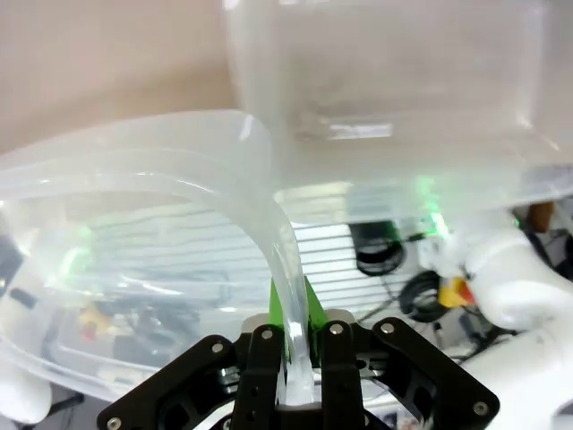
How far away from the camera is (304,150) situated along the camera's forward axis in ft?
1.058

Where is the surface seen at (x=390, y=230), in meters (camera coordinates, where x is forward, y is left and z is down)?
(0.498, -0.165, 0.014)

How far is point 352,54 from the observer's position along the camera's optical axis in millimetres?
261

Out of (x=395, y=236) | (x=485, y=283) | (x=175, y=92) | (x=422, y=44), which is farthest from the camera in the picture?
(x=395, y=236)

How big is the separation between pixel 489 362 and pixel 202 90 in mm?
413

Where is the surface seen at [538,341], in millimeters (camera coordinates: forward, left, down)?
(272, -286, 136)

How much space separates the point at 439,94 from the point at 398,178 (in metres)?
0.103

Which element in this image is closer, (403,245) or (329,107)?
(329,107)

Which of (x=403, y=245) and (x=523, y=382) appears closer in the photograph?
(x=523, y=382)

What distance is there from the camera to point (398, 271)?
0.642 meters

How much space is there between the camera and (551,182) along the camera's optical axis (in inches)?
9.47

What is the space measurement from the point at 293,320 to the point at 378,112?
243mm

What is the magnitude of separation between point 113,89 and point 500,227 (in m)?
0.506

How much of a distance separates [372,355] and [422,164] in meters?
0.274

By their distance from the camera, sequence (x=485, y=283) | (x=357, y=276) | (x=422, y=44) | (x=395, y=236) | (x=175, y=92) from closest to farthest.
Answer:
(x=422, y=44), (x=175, y=92), (x=485, y=283), (x=395, y=236), (x=357, y=276)

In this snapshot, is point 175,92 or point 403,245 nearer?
point 175,92

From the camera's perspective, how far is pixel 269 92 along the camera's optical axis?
0.936 feet

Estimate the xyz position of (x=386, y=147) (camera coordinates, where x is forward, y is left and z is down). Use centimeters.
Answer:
(31.8, -10.2, -7.6)

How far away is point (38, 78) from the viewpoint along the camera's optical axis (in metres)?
0.256

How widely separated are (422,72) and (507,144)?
0.143 meters

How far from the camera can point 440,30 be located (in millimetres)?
239

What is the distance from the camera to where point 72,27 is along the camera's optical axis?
22.9 centimetres

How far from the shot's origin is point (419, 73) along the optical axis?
26.7cm
